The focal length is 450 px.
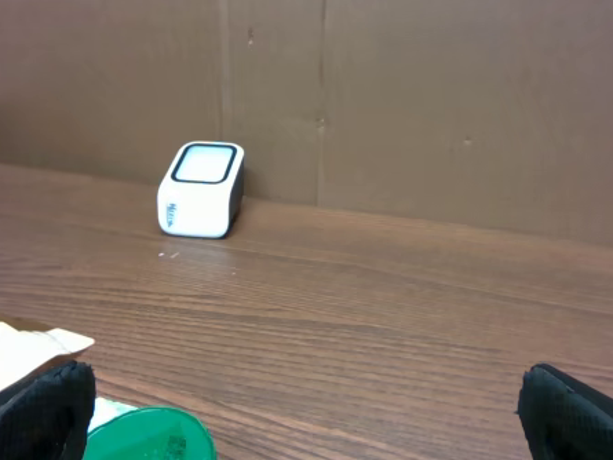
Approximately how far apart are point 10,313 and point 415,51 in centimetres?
51.1

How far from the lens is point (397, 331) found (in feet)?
1.317

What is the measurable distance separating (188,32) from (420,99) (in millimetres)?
329

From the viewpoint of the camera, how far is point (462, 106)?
540 mm

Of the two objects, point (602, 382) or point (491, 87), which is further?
point (491, 87)

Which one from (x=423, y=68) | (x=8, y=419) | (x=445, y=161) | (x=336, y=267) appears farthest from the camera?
(x=445, y=161)

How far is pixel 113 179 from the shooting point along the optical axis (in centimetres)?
73.0

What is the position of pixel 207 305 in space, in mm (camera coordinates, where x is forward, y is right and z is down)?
(429, -95, 72)

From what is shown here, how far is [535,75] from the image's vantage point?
1.650ft

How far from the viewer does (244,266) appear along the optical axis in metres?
0.494

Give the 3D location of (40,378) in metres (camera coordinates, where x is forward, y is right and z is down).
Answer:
(0.081, -0.048, 0.027)

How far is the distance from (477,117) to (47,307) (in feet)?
1.682

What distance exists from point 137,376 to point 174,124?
0.435 metres

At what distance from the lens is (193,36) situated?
608mm

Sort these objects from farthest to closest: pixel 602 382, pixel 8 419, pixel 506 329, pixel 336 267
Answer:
pixel 336 267 → pixel 506 329 → pixel 602 382 → pixel 8 419

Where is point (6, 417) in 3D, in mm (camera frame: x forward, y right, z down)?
(70, -47, 30)

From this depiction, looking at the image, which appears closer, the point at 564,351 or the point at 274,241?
the point at 564,351

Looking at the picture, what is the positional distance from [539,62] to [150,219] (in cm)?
51.2

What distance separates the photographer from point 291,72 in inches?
23.06

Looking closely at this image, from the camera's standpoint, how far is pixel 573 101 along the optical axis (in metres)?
0.502

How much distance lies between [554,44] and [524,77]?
4.4 centimetres

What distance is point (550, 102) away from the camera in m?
0.510

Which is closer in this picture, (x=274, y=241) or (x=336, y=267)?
(x=336, y=267)
